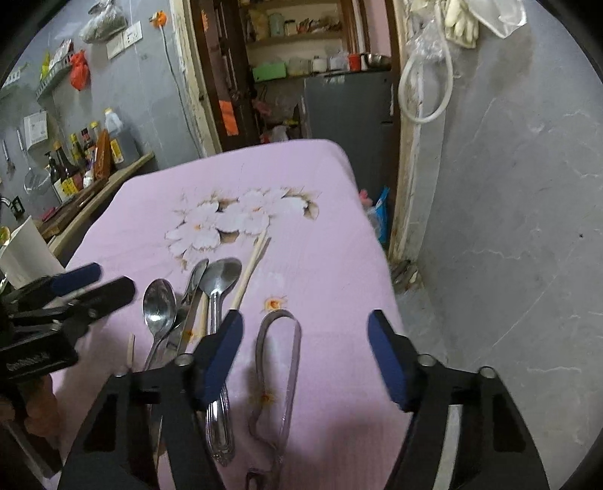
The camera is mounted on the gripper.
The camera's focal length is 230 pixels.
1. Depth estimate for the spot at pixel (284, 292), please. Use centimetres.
16.4 cm
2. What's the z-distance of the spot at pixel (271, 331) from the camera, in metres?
0.141 m
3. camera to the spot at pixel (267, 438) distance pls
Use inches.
3.6 in
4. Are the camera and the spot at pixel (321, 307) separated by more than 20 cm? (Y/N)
N
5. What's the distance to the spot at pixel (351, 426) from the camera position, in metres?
0.093 m
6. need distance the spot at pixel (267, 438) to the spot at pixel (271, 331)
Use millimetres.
68 mm
